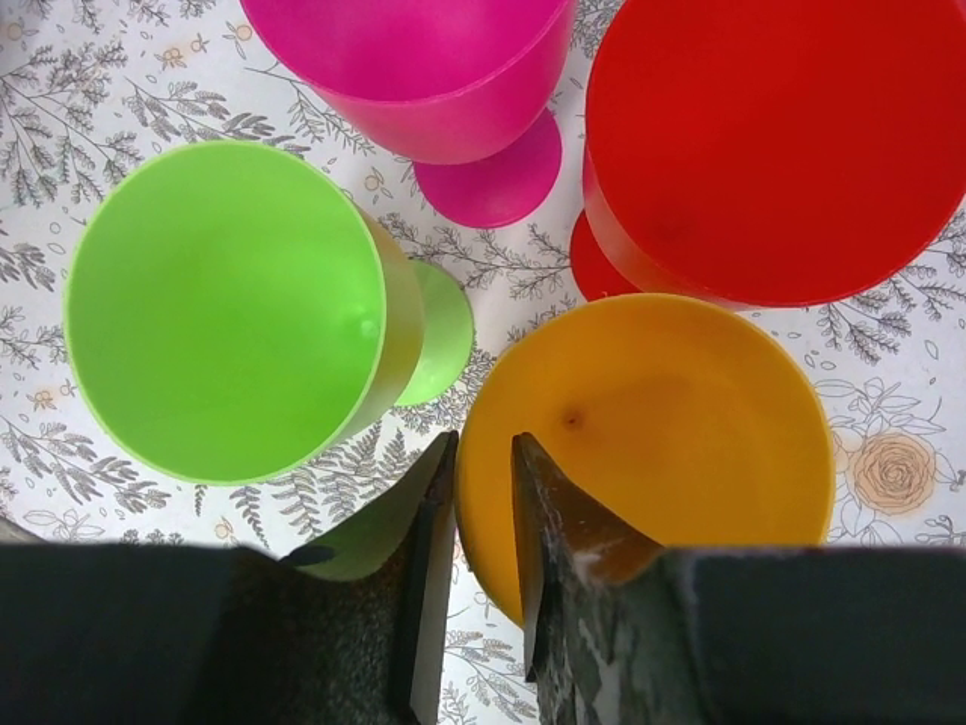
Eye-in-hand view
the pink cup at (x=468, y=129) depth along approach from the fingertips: 6.7 centimeters.
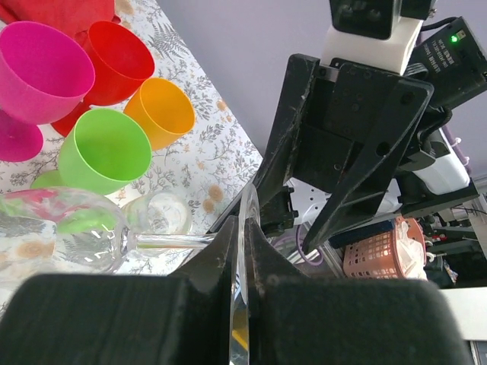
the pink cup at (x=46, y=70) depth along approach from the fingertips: 23.2 centimeters.
